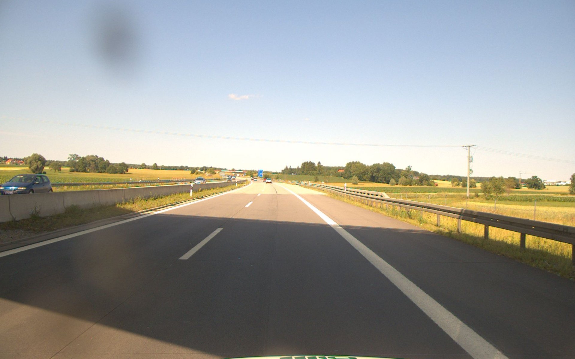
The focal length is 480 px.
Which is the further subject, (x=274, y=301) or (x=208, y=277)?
(x=208, y=277)

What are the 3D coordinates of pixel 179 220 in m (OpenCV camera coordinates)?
(-4.06, 1.46, 18.27)

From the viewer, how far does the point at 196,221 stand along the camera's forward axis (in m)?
17.5

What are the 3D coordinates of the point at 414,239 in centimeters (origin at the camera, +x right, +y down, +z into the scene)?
(332, 150, 1266)

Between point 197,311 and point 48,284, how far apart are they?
9.41ft

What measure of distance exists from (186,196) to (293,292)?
3131 centimetres

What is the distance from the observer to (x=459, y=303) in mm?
6039

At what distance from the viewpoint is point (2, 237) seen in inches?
478

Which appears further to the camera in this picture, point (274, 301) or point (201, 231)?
point (201, 231)

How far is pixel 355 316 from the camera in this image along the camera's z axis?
5.51 meters

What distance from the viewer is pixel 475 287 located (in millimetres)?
6973

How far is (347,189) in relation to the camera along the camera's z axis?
39480mm

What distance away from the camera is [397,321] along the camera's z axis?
5.29 metres

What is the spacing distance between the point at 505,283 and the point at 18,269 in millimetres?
7907

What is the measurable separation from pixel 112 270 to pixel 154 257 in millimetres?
1438

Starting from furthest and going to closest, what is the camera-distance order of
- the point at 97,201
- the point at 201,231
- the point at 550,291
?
the point at 97,201, the point at 201,231, the point at 550,291

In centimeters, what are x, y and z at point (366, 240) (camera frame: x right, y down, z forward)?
(204, 149, 1242)

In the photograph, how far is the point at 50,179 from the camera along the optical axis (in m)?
31.5

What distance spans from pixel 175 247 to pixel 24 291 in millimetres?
4288

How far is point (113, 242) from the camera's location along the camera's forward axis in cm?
1155

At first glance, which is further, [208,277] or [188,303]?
[208,277]

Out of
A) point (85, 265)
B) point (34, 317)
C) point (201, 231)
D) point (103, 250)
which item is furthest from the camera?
point (201, 231)

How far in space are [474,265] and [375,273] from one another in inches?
84.0
